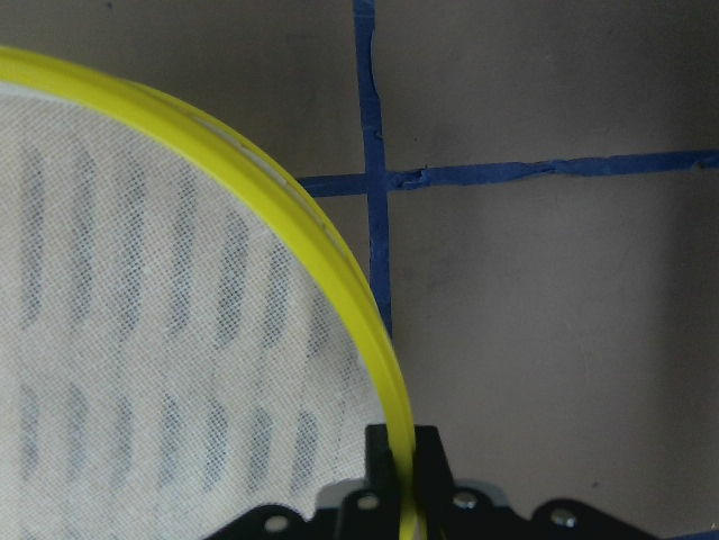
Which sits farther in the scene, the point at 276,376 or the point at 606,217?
the point at 606,217

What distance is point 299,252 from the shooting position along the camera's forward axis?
125 millimetres

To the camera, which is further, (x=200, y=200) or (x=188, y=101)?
(x=188, y=101)

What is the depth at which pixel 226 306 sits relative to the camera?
0.157m

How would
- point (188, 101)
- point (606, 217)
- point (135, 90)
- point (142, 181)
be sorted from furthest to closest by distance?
point (606, 217)
point (188, 101)
point (142, 181)
point (135, 90)

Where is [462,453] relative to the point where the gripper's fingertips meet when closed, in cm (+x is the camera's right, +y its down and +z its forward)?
(4.4, 4.4, 13.0)

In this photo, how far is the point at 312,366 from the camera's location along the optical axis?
0.159 m

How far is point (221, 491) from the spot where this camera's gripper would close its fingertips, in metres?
0.059

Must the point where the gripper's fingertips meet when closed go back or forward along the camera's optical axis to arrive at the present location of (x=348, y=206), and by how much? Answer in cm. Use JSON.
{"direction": "forward", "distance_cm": 9.4}

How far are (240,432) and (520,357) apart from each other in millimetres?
172

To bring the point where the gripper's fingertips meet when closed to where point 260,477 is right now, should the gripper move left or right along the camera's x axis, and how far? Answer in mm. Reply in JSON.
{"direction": "left", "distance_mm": 45}

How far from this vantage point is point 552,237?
0.272 metres

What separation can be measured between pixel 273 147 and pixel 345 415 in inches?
5.37

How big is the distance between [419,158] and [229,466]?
0.162 metres

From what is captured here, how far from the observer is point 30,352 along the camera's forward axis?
157 mm

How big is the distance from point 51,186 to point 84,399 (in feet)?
0.217

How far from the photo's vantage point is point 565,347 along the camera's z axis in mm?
286

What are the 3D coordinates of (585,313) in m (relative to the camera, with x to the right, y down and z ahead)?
(0.122, 0.023, 0.284)

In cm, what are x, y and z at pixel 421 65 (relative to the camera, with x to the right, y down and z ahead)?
(2.8, -9.6, 24.6)

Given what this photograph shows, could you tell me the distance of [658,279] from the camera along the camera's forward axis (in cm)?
28.6

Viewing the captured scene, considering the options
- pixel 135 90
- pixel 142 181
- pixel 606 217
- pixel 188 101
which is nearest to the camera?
pixel 135 90

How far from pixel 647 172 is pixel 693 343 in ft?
0.342

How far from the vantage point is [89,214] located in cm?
14.9

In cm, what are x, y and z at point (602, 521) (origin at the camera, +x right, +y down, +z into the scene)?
(4.8, 5.0, 10.4)

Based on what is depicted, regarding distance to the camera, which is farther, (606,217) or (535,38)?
(606,217)

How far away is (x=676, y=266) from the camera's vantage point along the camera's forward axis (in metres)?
0.286
